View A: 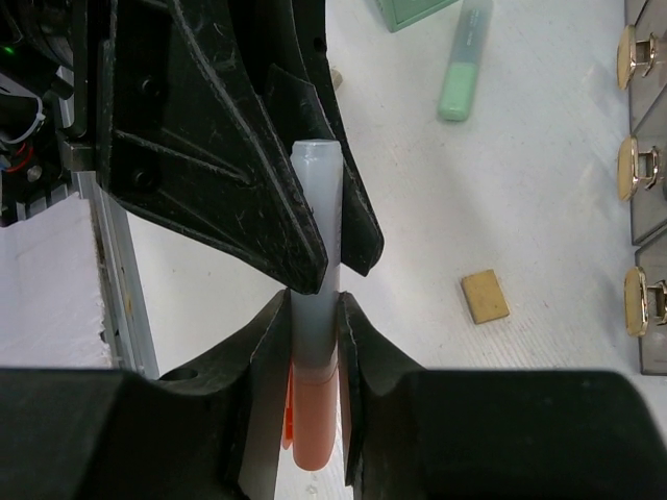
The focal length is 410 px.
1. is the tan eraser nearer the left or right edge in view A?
right
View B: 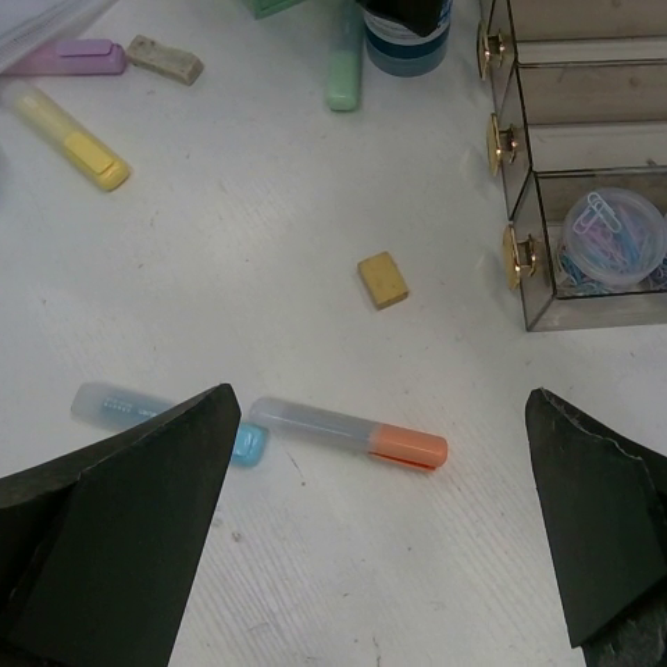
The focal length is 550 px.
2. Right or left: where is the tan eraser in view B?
left
